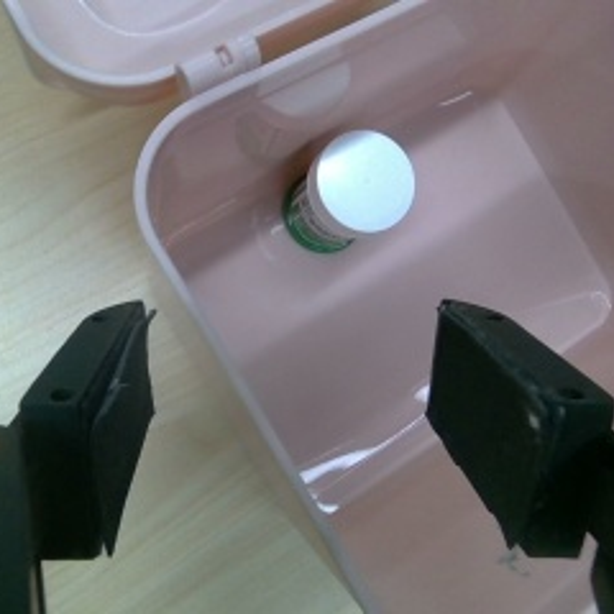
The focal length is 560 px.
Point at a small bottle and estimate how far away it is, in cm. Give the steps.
Location: (349, 200)
Endpoints: (315, 161), (384, 229)
Size in the image = √((384 - 315)² + (229 - 161)²) = 97 px
Real size ≈ 3.7 cm
Depth = focal length · real size / size in the image = 560 · 3.7 / 97 = 21.4 cm
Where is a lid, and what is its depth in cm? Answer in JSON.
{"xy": [124, 49], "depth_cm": 14.8}
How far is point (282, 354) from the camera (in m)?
0.256
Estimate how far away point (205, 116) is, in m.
0.134
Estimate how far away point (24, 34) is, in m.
0.133
